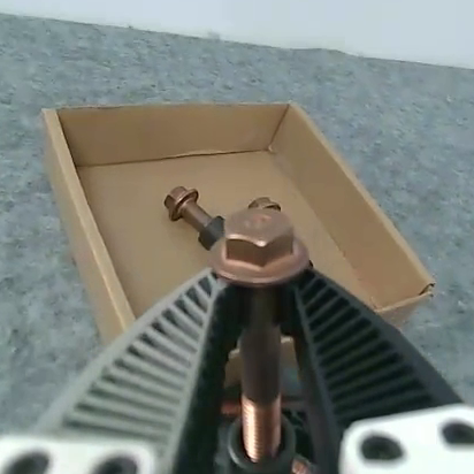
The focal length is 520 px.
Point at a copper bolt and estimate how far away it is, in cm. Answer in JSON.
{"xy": [182, 205], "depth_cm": 27.0}
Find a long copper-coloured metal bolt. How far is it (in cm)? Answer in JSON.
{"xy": [260, 255], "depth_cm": 11.3}
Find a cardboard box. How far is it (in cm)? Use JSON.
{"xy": [115, 159], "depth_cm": 28.5}
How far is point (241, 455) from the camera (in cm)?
15.2
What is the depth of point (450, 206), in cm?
39.2
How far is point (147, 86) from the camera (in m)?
0.341
